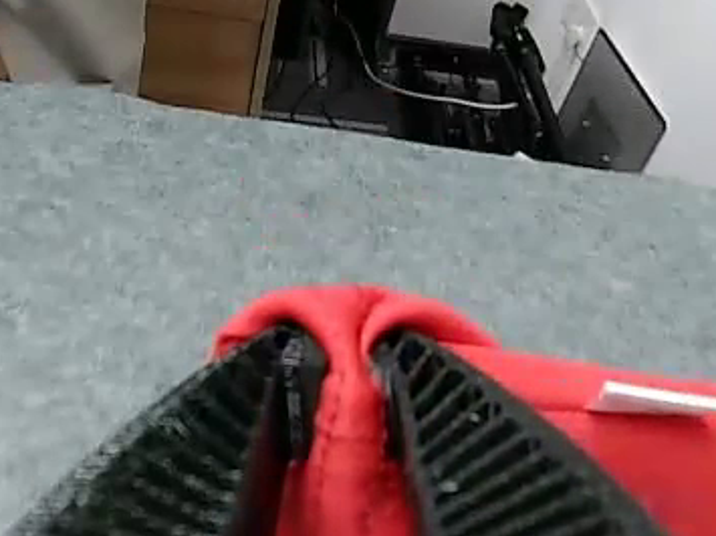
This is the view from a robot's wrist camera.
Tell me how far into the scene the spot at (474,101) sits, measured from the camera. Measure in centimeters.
138.8
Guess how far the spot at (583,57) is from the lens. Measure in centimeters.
126.1
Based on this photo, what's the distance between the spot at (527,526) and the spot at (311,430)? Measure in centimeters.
4.5
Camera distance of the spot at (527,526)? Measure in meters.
0.091
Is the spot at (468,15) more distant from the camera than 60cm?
yes
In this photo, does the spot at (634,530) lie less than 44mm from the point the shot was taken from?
no
